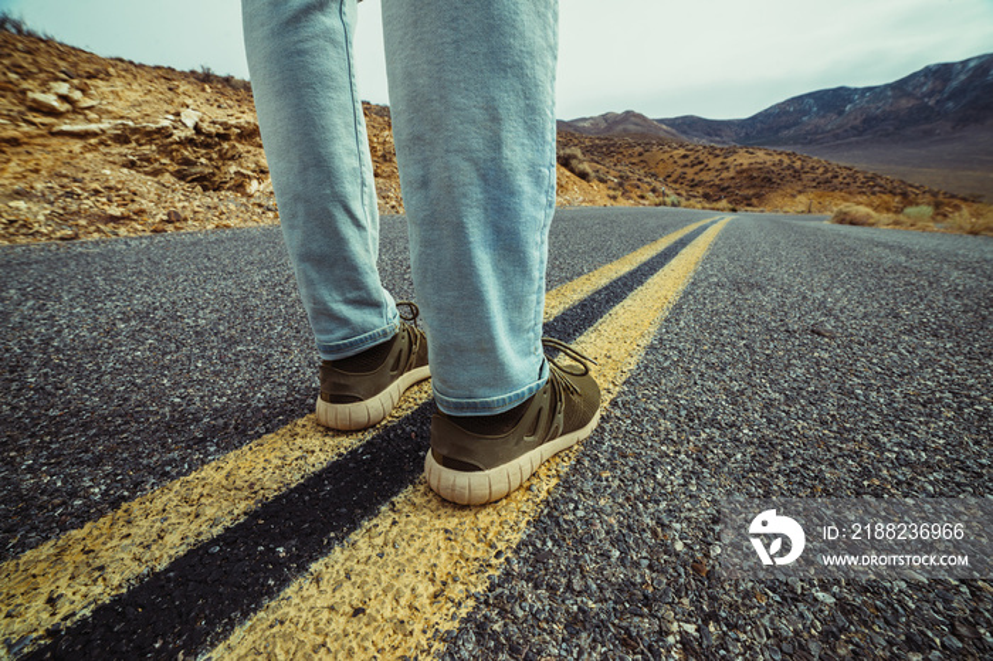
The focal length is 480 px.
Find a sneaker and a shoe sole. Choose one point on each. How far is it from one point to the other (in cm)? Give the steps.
Sneaker: pixel (512, 436), depth ≈ 55.5 cm
Shoe sole: pixel (500, 474), depth ≈ 53.4 cm
Gap in the image plane ≈ 4.1 cm
Depth gap = 55.5 − 53.4 = 2.1 cm
Straight-line distance = √(gap in the image plane² + depth gap²) = √(4.1² + 2.1²) = 4.6 cm
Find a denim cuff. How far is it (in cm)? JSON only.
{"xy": [490, 402], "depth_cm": 53.4}
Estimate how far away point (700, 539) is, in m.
0.477
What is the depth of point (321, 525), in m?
0.484
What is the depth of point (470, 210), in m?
0.456
